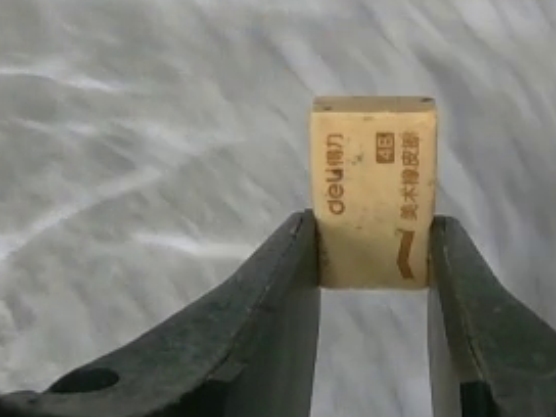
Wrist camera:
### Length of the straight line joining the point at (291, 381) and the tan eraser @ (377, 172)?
approx. 3.8 centimeters

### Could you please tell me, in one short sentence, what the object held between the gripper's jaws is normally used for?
It is normally used for rubbing out pencil marks.

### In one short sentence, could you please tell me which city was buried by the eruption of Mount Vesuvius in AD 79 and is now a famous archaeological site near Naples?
The city was Pompeii.

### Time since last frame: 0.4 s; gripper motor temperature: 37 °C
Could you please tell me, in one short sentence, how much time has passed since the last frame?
It has been 0.4 s since the last frame.

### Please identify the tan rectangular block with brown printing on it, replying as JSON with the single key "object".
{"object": "eraser"}

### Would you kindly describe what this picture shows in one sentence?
A tan Deli 4B eraser with brown printing is held between two dark gripper jaws, above a pale grey, streaky surface.

